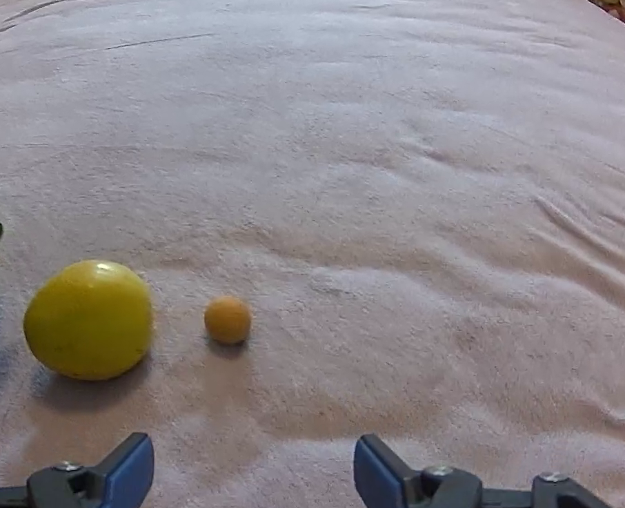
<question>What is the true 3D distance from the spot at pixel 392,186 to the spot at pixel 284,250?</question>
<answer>10.8 centimeters</answer>
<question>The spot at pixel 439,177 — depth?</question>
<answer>40.4 centimeters</answer>
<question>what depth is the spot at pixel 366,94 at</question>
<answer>51.2 centimeters</answer>
